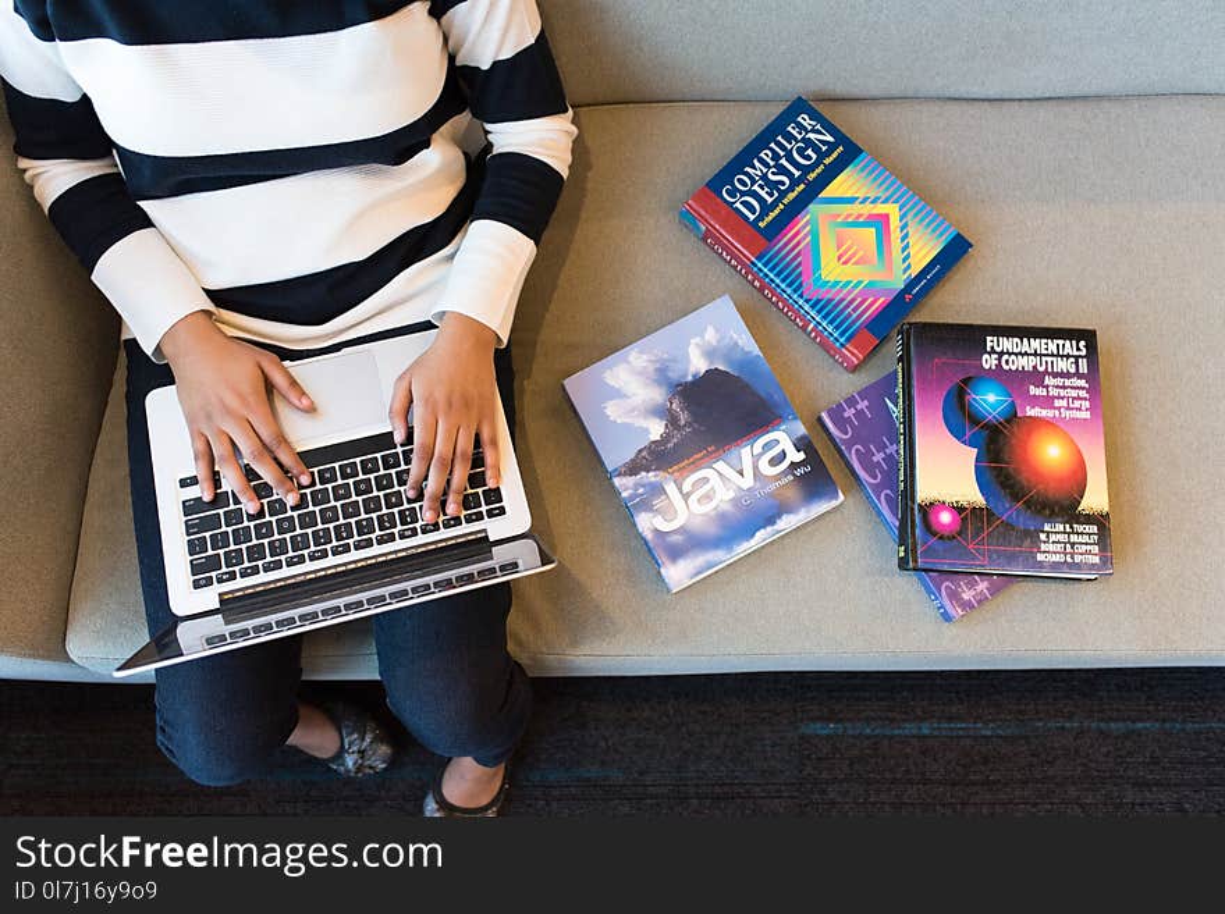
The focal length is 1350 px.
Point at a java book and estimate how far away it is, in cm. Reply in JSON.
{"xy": [702, 444], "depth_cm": 132.8}
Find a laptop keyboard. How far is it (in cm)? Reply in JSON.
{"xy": [320, 512], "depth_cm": 119.9}
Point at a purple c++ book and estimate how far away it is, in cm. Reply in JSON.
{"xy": [880, 484], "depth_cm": 132.4}
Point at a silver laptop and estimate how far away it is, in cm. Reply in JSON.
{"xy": [327, 522], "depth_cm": 119.7}
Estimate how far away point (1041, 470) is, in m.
1.303
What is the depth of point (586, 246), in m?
1.418
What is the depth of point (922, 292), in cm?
137.1
